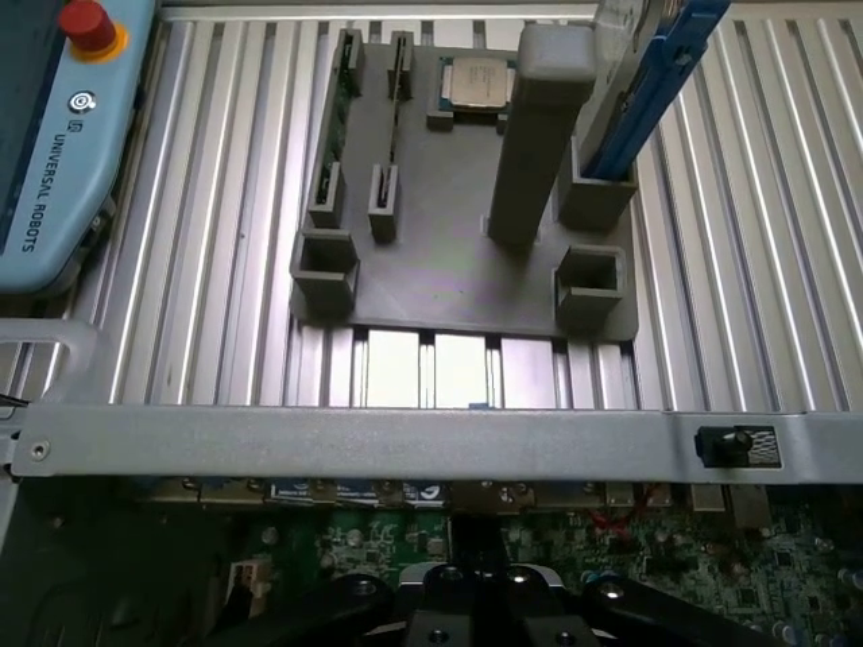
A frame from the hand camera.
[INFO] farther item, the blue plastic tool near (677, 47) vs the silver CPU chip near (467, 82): silver CPU chip
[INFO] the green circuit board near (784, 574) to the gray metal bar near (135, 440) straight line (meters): 0.29
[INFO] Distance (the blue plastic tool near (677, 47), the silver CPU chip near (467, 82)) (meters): 0.17
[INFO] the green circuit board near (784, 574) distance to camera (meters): 0.25
